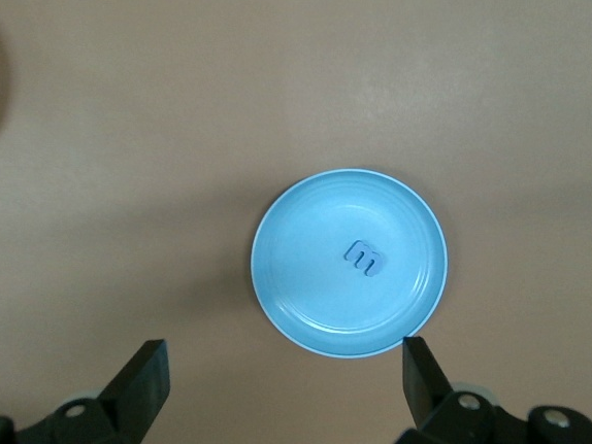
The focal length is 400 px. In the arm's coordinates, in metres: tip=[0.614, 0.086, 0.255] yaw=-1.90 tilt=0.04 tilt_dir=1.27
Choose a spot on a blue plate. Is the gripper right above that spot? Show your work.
Blue plate: at (350, 255)
Going straight down, the gripper lands at: (310, 227)
Gap right in the image: about 0.041 m
Gap up in the image: about -0.030 m
Image right, in the arm's axes = (cos(yaw), sin(yaw)) = (cos(-1.90), sin(-1.90)) = (-0.323, -0.946)
Image up, in the arm's axes = (-sin(yaw), cos(yaw)) = (0.946, -0.323)
Move = gap right * image right + gap up * image up = 0.041 * (-0.323, -0.946) + (-0.030) * (0.946, -0.323) = (-0.042, -0.029) m
New position = tip + move = (0.614, 0.086) + (-0.042, -0.029) = (0.572, 0.057) m
Length of the move = sqrt((-0.042)^2 + (-0.029)^2) = 0.051 m
Lined up (within 0.02 m)? 0.051 >= 0.02, so no
